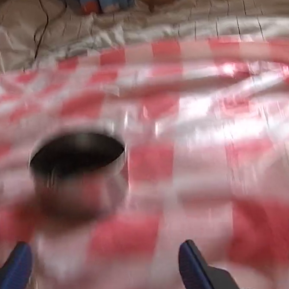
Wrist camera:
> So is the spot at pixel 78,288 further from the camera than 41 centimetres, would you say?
No.
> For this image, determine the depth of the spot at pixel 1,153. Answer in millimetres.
About 329 millimetres.
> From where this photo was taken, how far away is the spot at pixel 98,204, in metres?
About 0.234 metres.
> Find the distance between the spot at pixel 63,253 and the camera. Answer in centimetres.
About 19.5 centimetres.
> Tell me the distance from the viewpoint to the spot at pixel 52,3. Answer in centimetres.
About 77.9 centimetres.
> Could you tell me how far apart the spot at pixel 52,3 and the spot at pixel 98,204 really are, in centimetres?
About 81.2 centimetres.
